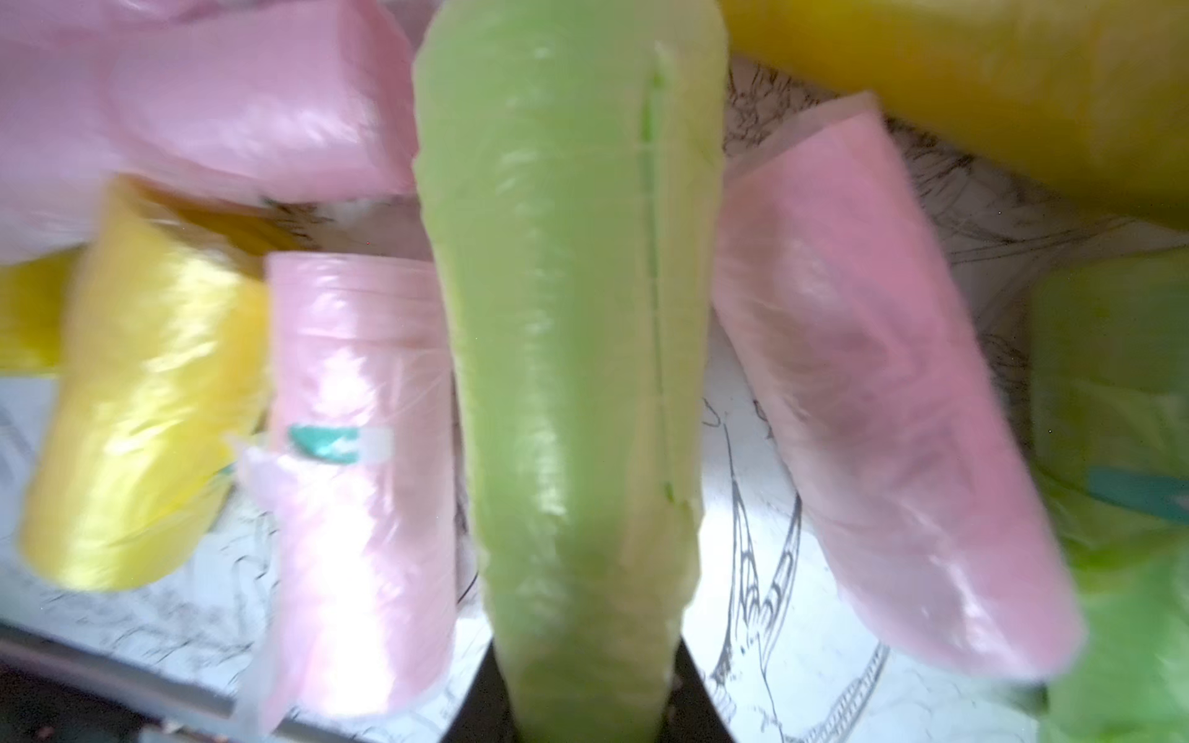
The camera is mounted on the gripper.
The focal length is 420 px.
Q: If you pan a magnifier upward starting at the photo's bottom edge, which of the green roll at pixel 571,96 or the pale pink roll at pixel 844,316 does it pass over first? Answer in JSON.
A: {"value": "the pale pink roll"}
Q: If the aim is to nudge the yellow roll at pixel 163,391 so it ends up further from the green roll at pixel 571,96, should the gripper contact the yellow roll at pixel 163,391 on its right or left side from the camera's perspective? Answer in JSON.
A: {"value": "right"}
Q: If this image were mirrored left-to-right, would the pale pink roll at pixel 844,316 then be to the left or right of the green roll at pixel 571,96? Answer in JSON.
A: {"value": "left"}
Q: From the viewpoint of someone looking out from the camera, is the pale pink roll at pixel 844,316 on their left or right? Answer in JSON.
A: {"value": "right"}
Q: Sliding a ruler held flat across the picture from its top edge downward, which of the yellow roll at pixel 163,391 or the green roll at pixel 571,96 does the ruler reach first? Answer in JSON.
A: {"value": "the green roll"}
